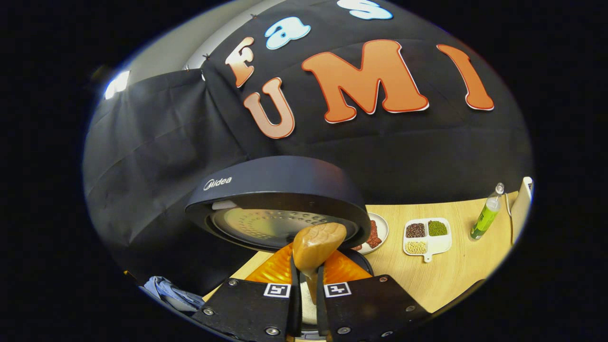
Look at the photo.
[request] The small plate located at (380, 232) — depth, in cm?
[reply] 39.6 cm
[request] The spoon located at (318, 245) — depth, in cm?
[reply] 9.2 cm
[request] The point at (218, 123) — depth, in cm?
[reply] 75.3 cm
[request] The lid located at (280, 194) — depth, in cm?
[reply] 8.7 cm
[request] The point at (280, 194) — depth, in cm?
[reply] 8.7 cm
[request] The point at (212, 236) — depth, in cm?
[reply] 78.9 cm
